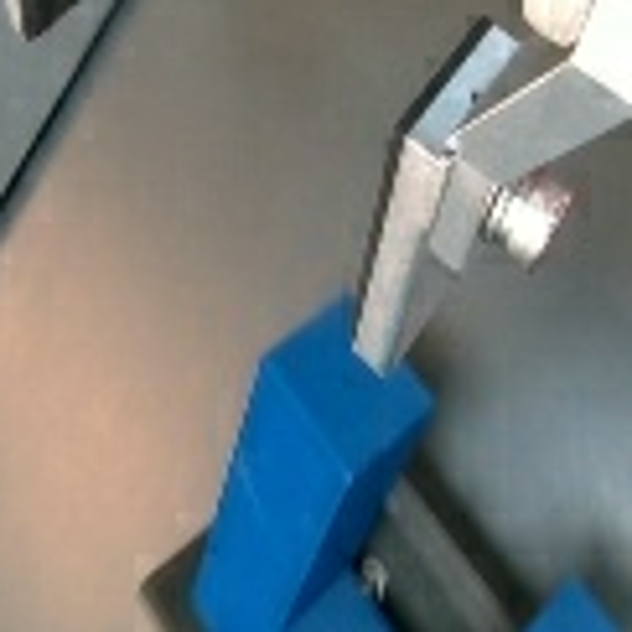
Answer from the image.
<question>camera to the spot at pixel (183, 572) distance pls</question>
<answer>The camera is 0.27m from the spot at pixel (183, 572).</answer>
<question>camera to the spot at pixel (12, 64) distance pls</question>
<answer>The camera is 0.32m from the spot at pixel (12, 64).</answer>
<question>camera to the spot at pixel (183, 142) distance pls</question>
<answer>The camera is 0.31m from the spot at pixel (183, 142).</answer>
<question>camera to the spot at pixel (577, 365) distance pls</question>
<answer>The camera is 0.26m from the spot at pixel (577, 365).</answer>
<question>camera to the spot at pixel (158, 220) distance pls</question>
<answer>The camera is 0.31m from the spot at pixel (158, 220).</answer>
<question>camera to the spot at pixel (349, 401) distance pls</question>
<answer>The camera is 0.19m from the spot at pixel (349, 401).</answer>
